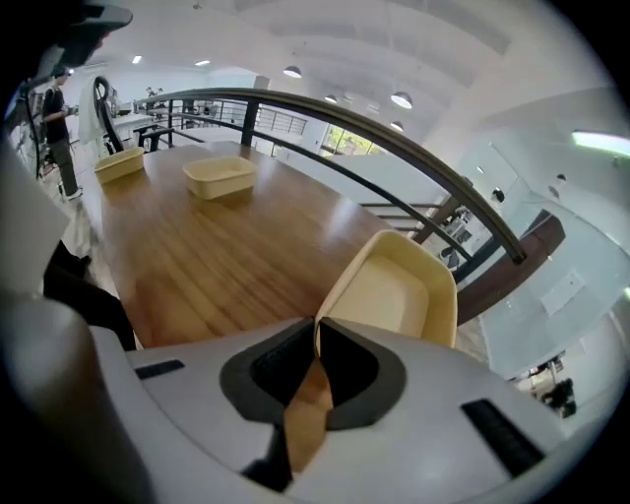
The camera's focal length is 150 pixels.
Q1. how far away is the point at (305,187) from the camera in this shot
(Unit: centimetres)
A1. 48.9

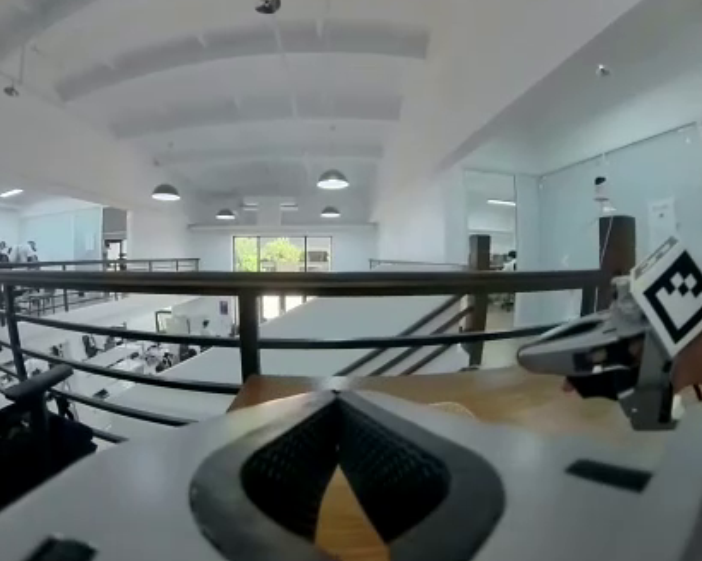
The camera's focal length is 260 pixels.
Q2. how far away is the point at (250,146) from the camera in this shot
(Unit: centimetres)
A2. 521.1

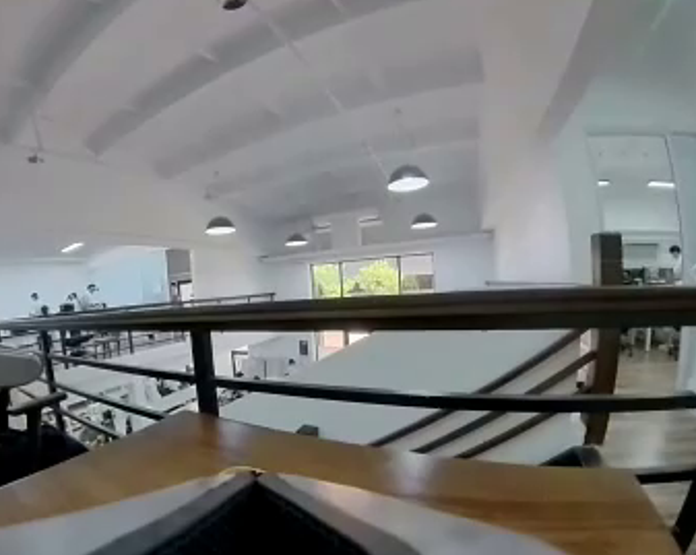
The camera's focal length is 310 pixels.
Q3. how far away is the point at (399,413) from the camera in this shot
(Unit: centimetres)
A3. 235.7

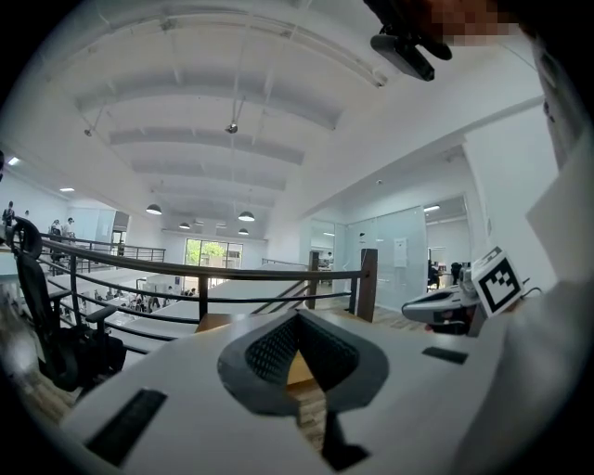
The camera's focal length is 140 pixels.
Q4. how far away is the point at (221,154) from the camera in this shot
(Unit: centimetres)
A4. 349.2

